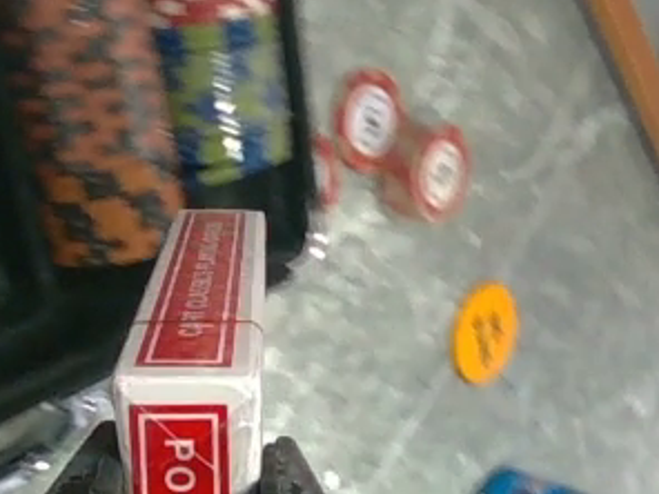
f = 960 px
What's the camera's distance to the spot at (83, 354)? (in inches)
10 inches
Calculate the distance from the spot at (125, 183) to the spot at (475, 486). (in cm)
31 centimeters
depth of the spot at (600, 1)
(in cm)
46 centimeters
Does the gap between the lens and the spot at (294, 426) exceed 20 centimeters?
yep
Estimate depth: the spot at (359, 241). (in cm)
39 centimeters
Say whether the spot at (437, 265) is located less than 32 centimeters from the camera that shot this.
nope
